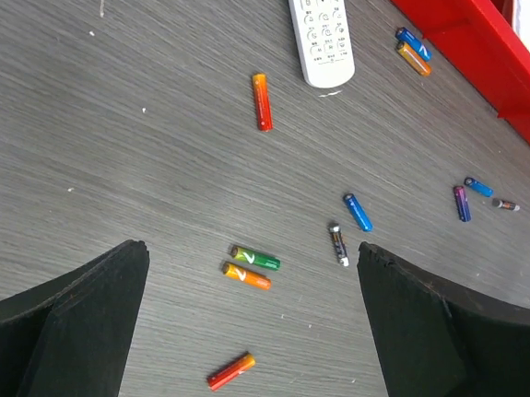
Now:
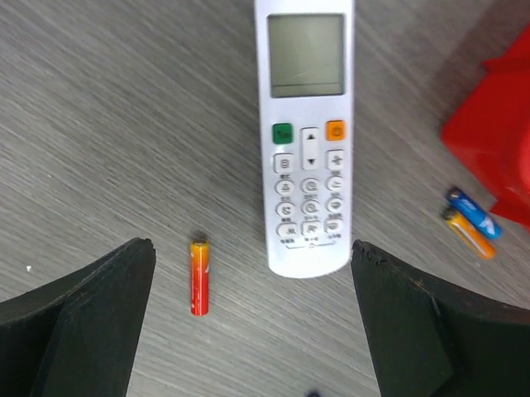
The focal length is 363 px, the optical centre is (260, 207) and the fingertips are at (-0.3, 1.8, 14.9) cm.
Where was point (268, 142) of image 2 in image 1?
out of view
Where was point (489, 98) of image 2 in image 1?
out of view
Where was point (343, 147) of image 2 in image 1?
out of view
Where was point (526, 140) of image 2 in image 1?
out of view
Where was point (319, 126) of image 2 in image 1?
out of view
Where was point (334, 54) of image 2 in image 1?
out of view
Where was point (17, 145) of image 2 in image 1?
[125, 10]
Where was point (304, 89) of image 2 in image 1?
out of view
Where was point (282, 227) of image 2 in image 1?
[313, 48]
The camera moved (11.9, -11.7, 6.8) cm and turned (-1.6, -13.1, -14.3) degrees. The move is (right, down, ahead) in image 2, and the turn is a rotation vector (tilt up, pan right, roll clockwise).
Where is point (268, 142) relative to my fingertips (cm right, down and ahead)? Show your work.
Same point in image 1: out of view, so can't triangulate
Depth ≈ 17.4 cm
Right of the camera = (x - centre x) * depth / focal length = (268 - 260) * 17.4 / 363 = 0.4 cm
Down from the camera = (y - centre y) * depth / focal length = (142 - 207) * 17.4 / 363 = -3.1 cm
Offset = (right, down, depth) - fingertips = (0.4, -3.1, 17.4) - (-0.3, 1.8, 14.9) = (0.7, -4.9, 2.5) cm
Between the fingers? no
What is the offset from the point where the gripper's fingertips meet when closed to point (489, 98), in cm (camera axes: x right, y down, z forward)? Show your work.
Same point in image 1: out of view, so can't triangulate
Depth ≈ 18.4 cm
Right of the camera ≈ 11.8 cm
Down from the camera ≈ -5.6 cm
Offset = (right, down, depth) - fingertips = (11.8, -5.6, 18.4) - (-0.3, 1.8, 14.9) = (12.1, -7.4, 3.5) cm
Between the fingers? no
